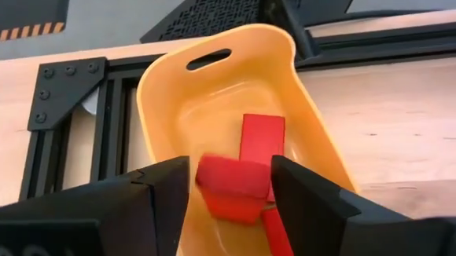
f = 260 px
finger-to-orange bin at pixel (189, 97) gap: 10.5cm
